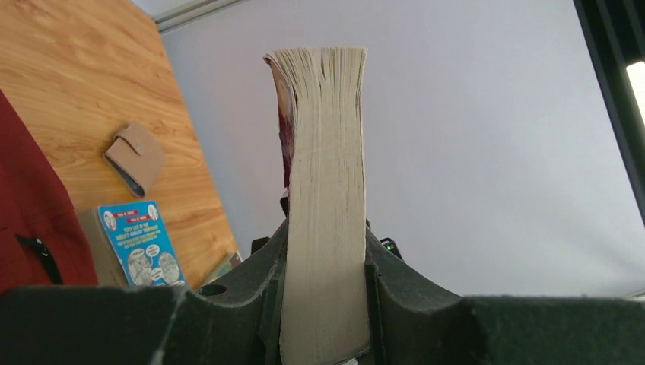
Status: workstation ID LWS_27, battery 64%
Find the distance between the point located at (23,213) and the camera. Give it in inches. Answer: 10.4 in
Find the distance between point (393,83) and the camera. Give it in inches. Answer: 30.3 in
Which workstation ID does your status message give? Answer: The workstation ID is LWS_27.
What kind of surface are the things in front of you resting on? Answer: They are resting on a wooden surface with a light brown grain.
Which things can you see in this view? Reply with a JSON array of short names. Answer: ["thick book held in the gripper", "blue-covered book", "tan wallet", "red fabric with a black zipper pull", "black gripper"]
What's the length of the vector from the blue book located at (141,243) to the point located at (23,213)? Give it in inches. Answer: 5.4 in
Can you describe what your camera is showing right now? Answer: My black gripper is holding a thick book with its page edges facing me, while a blue-covered book, a tan wallet and some red fabric lie on a wooden surface to the left.
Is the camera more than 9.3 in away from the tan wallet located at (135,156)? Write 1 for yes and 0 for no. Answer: 1
